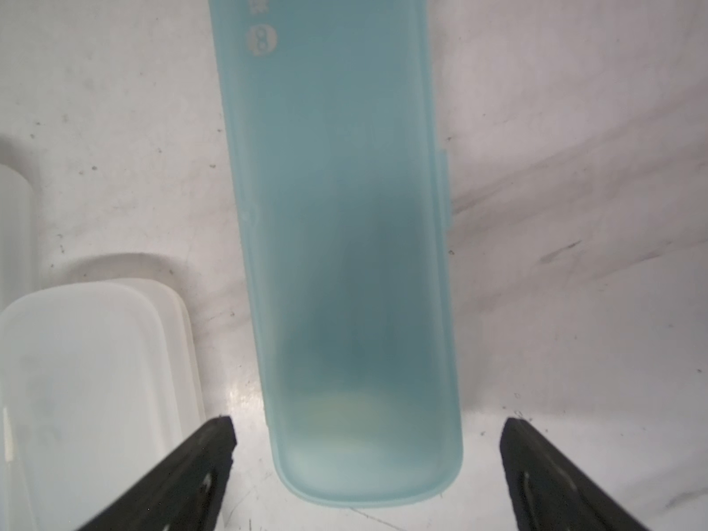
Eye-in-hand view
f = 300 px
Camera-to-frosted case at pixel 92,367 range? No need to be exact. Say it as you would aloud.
Fourteen centimetres.
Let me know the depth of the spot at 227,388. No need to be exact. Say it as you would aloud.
Thirteen centimetres.
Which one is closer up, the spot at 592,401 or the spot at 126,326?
The spot at 592,401.
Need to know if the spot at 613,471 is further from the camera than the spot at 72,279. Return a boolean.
False
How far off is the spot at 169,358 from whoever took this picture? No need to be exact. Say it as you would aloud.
Thirteen centimetres.
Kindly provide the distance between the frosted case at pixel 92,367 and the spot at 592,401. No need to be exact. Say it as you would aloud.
Twenty-two centimetres.
